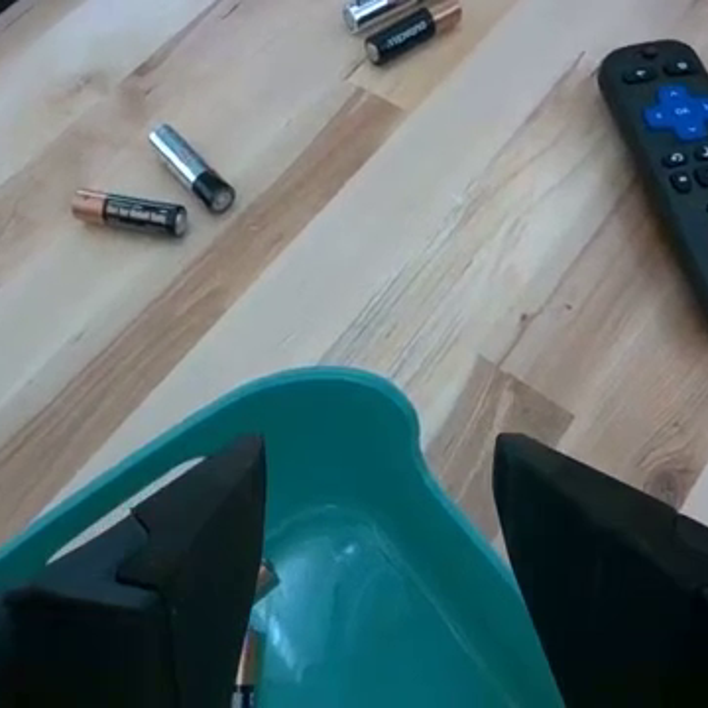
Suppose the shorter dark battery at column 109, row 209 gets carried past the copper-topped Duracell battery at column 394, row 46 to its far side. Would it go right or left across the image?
right
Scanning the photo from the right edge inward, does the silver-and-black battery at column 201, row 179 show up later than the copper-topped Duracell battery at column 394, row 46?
yes
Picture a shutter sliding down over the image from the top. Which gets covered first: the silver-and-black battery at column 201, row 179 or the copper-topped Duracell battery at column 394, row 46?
the copper-topped Duracell battery
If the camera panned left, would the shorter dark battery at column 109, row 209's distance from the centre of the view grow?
no
